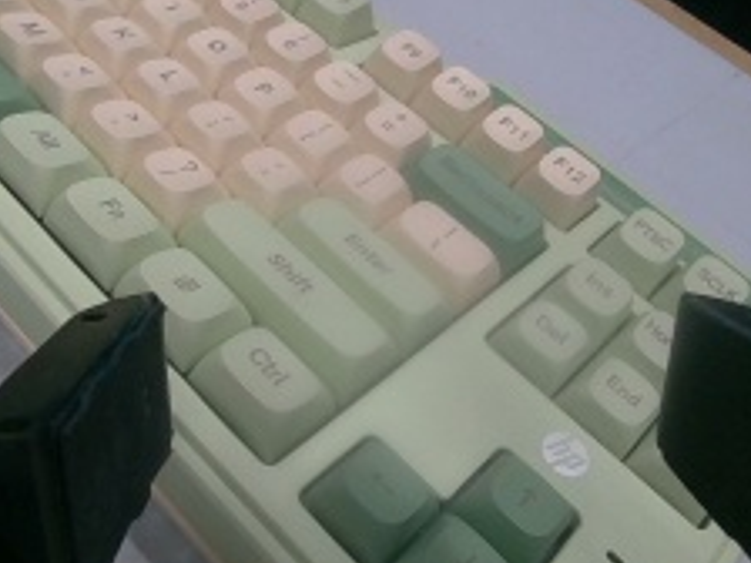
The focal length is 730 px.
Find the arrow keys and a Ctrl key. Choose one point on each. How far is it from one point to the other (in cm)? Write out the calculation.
Arrow keys: at (460, 561), depth ≈ 11.9 cm
Ctrl key: at (263, 370), depth ≈ 13.2 cm
Gap in the image plane ≈ 4.6 cm
Depth gap = 13.2 − 11.9 = 1.3 cm
Straight-line distance = √(gap in the image plane² + depth gap²) = √(4.6² + 1.3²) = 4.8 cm
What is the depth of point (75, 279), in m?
0.141
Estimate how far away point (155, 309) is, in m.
0.093
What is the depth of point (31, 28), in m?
0.173
